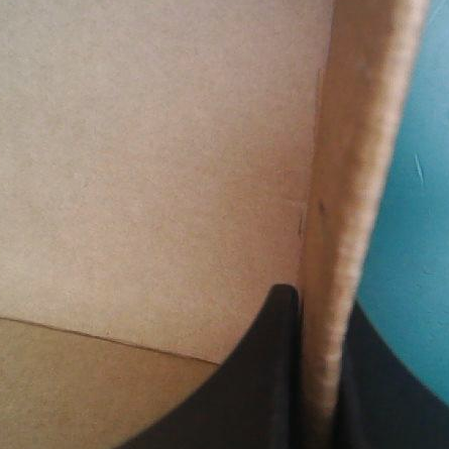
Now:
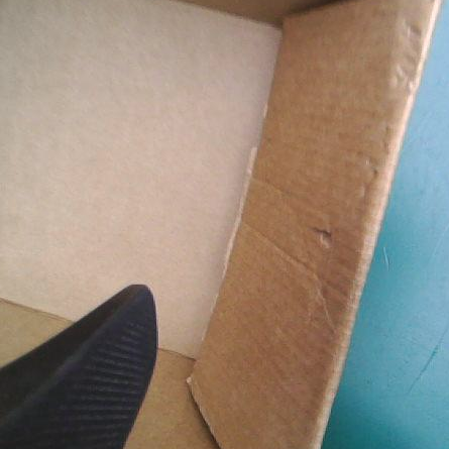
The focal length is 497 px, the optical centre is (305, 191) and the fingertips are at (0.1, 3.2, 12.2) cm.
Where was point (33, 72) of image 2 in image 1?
out of view
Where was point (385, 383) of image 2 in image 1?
[428, 332]
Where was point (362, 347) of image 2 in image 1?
[392, 289]
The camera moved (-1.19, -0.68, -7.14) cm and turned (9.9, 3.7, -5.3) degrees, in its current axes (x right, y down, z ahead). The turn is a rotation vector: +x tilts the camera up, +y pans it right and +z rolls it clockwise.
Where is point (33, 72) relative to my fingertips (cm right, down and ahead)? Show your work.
Match in image 1: out of view, so can't triangulate
Estimated depth ≈ 25.3 cm
Right of the camera ≈ -13.7 cm
Down from the camera ≈ -6.0 cm
Offset = (right, down, depth) − fingertips = (-13.7, -6.0, 25.3) − (0.1, 3.2, 12.2) = (-13.8, -9.2, 13.1) cm
If I closed now, would that point be between the fingertips? no
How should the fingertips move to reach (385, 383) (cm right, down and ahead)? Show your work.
Match in image 1: (428, 332)
Lens distortion: small
With the camera's turn undone = (428, 332) rotated by (-9.9, -3.7, 5.3) degrees = (383, 438)
Parallax in y = 438 − 383 = 55 px
Pixels from centre = 438 − 191 = 247 px
Depth = (focal length × move down − pixels from centre × move ahead) / parallax = (497 × (-0.68) − 247 × (-7.14)) / 55 = (-337.96 − (-1763.58)) / 55 = 1425.62 / 55 = 25.9 cm
Right of the camera = (x − centre x) × depth / focal length = (385 − 305) × 25.9 / 497 = 4.2 cm
Down from the camera = (y − centre y) × depth / focal length = (383 − 191) × 25.9 / 497 = 10.0 cm
Offset = (right, down, depth) − fingertips = (4.2, 10.0, 25.9) − (0.1, 3.2, 12.2) = (4.1, 6.8, 13.7) cm
If I closed now, would that point be between the fingertips? no
